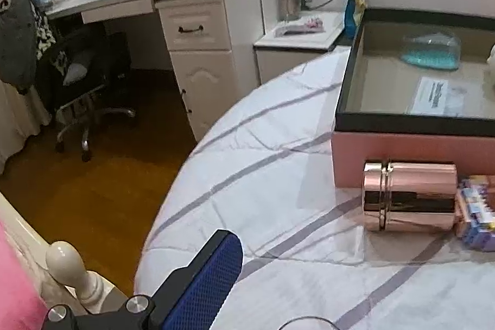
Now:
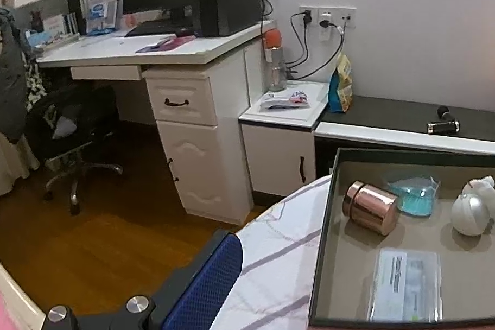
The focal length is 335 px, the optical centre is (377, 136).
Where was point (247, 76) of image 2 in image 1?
[261, 4]
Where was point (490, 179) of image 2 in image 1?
out of view
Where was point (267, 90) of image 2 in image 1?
[282, 19]
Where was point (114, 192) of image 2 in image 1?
[126, 136]
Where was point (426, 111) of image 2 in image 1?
hidden
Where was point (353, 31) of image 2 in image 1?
out of view
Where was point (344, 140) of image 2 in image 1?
hidden
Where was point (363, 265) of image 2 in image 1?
[393, 105]
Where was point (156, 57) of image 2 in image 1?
out of view
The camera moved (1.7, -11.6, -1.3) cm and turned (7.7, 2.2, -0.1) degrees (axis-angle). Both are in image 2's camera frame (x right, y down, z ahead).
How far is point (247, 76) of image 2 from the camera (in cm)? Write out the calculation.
Match in image 1: (261, 4)
Lens distortion: too large to triangulate
Depth: about 121.3 cm
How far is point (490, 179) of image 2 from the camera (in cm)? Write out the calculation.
Match in image 1: out of view, so can't triangulate
Depth: about 37.2 cm
